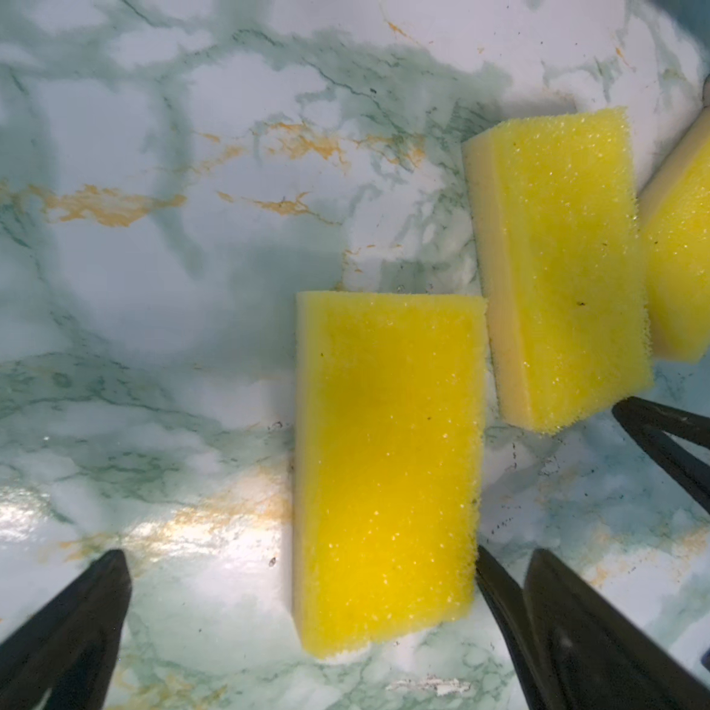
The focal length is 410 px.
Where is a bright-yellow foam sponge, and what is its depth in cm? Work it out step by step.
Pixel: (391, 367)
Opposite edges: (385, 638), (392, 294)
Apparent span = sqrt((392 - 385)^2 + (638 - 294)^2) = 344 px
Physical span: about 11.1 cm
Depth = focal length * physical span / apparent span = 410 * 11.1 / 344 = 13.2 cm
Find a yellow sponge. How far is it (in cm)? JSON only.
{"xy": [548, 170], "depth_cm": 15.6}
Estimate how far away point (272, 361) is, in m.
0.145
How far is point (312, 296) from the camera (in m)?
0.129
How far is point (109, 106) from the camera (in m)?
0.122
